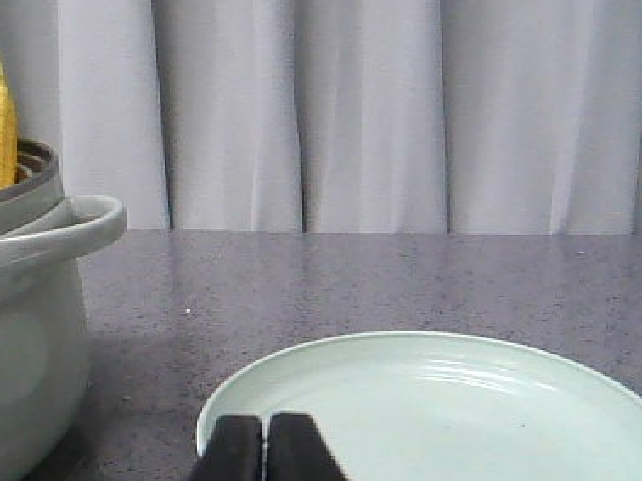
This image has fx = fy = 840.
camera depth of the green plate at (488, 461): 36.9 centimetres
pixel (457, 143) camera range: 74.1 centimetres
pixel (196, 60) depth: 73.9 centimetres
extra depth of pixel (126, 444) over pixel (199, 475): 30.0 centimetres
